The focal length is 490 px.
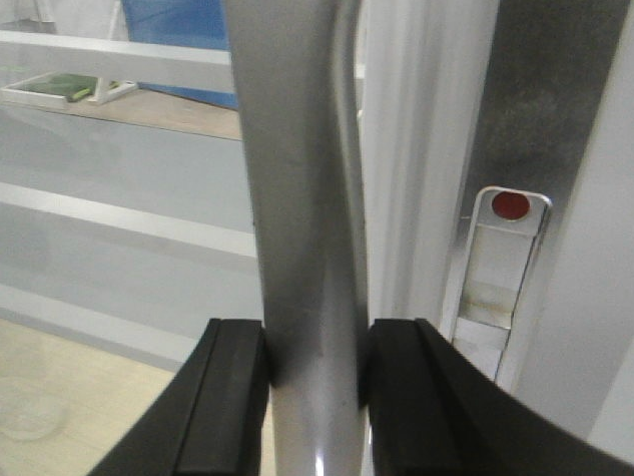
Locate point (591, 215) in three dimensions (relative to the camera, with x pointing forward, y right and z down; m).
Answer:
(0.212, 0.116, -0.009)

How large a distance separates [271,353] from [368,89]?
170 millimetres

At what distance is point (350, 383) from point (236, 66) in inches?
2.63

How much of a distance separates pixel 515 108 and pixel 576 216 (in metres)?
0.053

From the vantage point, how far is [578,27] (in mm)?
177

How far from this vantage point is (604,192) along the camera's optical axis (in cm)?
20.5

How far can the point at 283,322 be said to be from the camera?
102 mm

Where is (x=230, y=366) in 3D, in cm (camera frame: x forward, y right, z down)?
(9.2, -1.6, 2.3)

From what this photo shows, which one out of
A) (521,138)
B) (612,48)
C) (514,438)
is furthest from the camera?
(521,138)

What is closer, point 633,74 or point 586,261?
point 633,74

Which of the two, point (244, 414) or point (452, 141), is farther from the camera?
point (452, 141)

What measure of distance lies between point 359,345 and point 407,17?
0.166 m

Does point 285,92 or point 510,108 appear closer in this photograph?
point 285,92

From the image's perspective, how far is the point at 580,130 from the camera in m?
0.196

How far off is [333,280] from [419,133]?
16.6 centimetres

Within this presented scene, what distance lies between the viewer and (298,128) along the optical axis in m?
0.083

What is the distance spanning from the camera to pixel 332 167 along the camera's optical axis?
0.287ft

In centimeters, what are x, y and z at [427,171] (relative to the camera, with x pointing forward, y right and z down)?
(25.6, 5.7, -3.4)

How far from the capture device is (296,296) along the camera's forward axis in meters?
0.099

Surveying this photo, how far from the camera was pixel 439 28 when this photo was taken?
0.696 feet

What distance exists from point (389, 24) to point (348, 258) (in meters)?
0.160

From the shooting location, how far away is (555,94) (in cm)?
19.6

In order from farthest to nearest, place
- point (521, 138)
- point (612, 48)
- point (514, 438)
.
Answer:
point (521, 138) → point (612, 48) → point (514, 438)
